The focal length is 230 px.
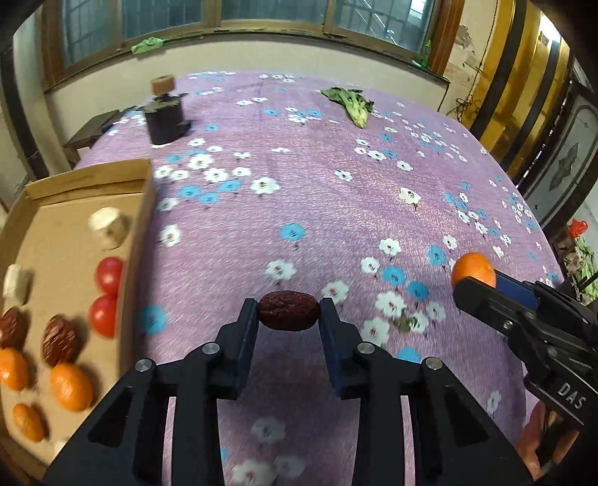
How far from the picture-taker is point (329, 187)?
0.231 metres

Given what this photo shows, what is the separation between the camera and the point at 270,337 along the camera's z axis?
0.141m

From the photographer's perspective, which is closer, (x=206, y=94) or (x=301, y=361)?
(x=301, y=361)

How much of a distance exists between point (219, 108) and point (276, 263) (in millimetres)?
311

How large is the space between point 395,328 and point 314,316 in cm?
8.4

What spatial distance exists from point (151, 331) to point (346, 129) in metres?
0.351

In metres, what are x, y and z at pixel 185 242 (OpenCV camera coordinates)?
(-0.083, -0.002, 0.175)

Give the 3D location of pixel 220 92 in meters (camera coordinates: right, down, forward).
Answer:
(-0.137, -0.310, 0.380)

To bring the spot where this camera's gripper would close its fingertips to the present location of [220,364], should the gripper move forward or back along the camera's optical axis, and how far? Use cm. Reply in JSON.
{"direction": "back", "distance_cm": 5.8}

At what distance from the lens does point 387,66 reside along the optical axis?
2.910 ft

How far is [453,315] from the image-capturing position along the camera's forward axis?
160mm

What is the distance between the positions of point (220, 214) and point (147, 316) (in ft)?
0.345

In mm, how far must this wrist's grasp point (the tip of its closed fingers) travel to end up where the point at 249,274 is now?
47

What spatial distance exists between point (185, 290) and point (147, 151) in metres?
0.211

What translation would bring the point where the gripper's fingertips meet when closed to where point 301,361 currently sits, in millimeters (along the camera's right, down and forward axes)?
(9, 39, 4)

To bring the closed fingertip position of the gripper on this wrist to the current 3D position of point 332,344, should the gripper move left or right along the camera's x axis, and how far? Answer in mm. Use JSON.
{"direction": "right", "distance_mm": 18}

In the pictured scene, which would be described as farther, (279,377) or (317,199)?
(317,199)

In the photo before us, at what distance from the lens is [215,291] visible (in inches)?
6.13

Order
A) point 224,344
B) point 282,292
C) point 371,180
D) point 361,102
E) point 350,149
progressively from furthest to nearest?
1. point 361,102
2. point 350,149
3. point 371,180
4. point 282,292
5. point 224,344

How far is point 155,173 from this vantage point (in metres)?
0.221

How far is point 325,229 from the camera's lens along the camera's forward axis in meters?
0.198

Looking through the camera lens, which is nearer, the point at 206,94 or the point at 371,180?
the point at 371,180

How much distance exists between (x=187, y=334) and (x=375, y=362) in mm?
119

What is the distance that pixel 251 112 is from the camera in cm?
32.4

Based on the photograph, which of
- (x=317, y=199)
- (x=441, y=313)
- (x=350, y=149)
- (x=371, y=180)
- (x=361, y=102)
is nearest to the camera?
(x=441, y=313)

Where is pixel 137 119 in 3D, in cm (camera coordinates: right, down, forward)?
(-26.0, -21.9, 29.4)

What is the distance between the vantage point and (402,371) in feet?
0.216
